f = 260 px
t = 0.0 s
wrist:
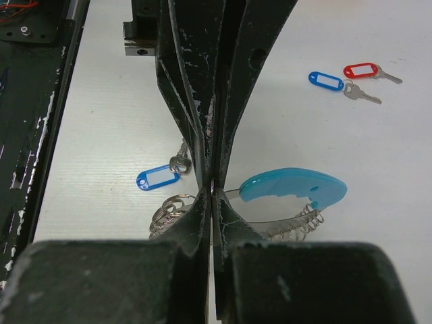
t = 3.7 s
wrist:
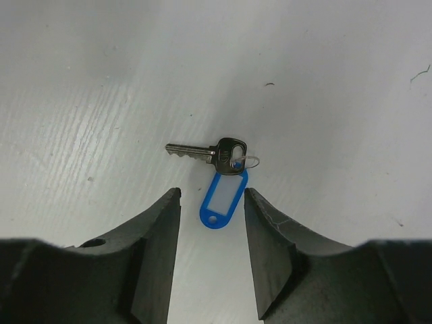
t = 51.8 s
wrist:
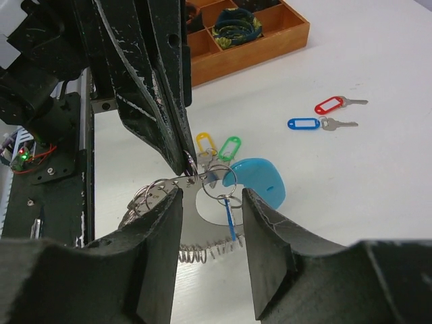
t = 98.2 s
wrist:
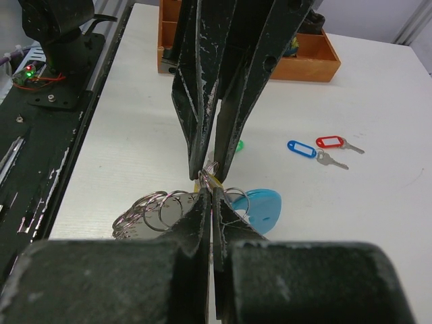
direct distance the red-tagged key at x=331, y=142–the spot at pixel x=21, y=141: 46.4 cm
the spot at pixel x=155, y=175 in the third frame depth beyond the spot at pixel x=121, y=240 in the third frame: 31.1 cm
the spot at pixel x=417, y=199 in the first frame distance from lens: 30.9 cm
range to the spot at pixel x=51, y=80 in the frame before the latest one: 36.9 cm
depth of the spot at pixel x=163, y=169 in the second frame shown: 17.0 cm
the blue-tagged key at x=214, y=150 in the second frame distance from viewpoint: 16.9 cm
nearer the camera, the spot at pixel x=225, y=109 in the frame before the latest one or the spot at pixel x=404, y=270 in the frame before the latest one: the spot at pixel x=404, y=270 in the frame before the latest one
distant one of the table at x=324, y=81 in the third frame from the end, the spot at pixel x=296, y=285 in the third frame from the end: the table at x=324, y=81 in the third frame from the end
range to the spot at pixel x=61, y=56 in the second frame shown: 14.9 cm
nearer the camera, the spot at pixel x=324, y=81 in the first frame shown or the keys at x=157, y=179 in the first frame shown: the keys at x=157, y=179 in the first frame shown
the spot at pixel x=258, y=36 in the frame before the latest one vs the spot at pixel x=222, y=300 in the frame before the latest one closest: the spot at pixel x=222, y=300 in the frame before the latest one
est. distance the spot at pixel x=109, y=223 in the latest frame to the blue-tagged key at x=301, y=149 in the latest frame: 30.2 cm
